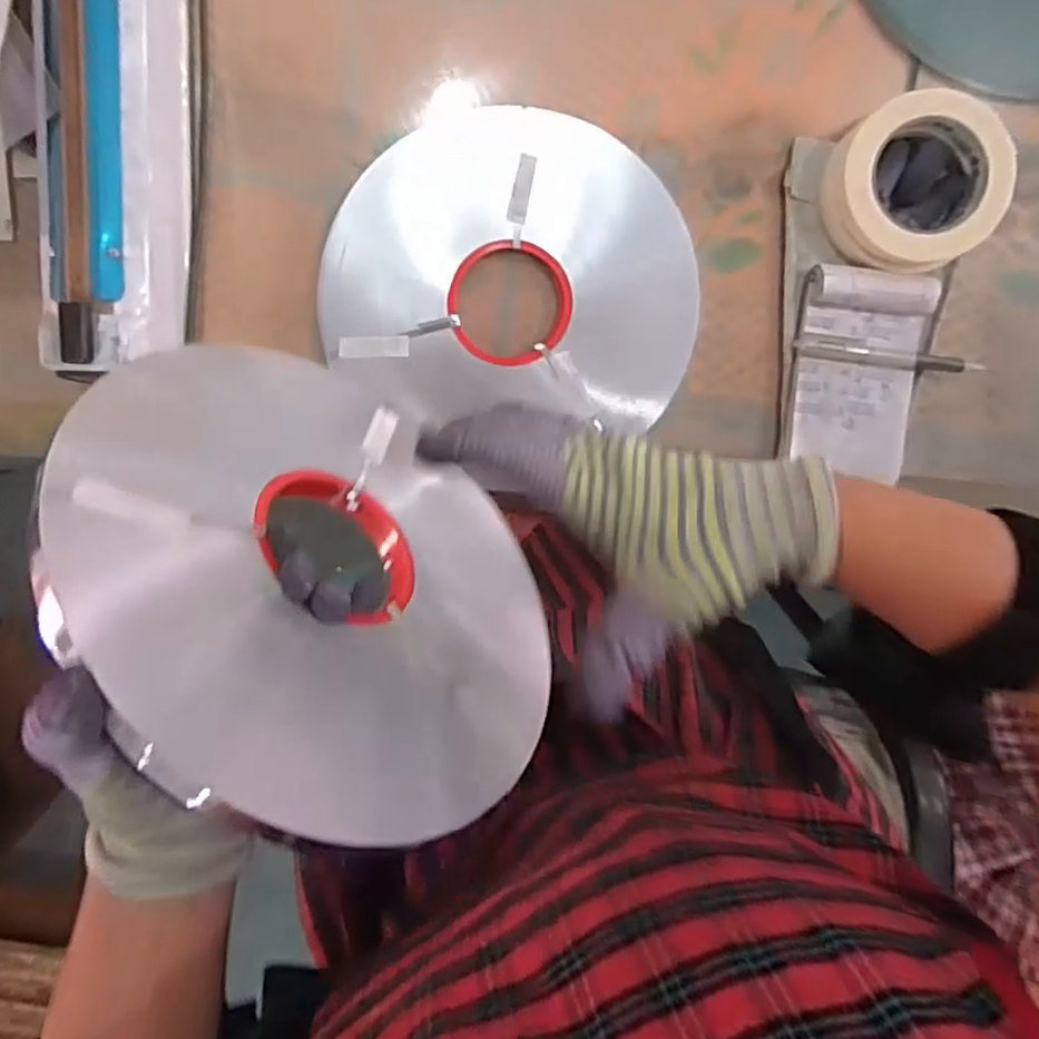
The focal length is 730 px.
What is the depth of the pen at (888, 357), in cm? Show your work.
Edge pixels: (793, 345), (982, 370)
Physical span across the line of sight ≈ 14.0 cm
Span in pixels = √((982 − 793)² + (370 − 345)²) = 191 px
Depth = focal length × physical span ÷ span in pixels = 730 × 14.0 ÷ 191 = 53.5 cm
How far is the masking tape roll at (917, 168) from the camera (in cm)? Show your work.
Edge pixels: (820, 180), (1016, 180)
Physical span across the line of sight ≈ 14.0 cm
Span in pixels = 1016 − 820 = 196 px
Depth = focal length × physical span ÷ span in pixels = 730 × 14.0 ÷ 196 = 52.1 cm
